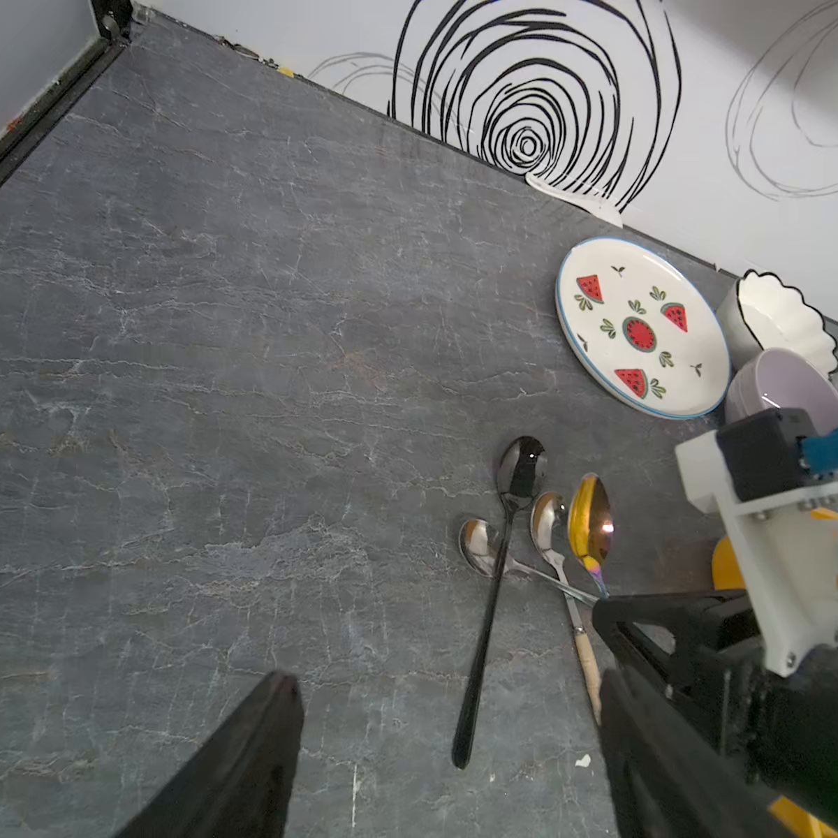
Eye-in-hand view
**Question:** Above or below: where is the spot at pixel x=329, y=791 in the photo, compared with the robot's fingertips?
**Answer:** below

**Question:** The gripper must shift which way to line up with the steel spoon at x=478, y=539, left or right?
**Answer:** right

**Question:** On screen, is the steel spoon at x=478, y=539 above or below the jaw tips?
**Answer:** above

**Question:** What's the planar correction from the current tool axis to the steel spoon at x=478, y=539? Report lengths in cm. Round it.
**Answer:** 2 centimeters to the right; 13 centimeters down

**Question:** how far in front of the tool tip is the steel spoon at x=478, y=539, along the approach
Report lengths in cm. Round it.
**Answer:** approx. 20 centimeters

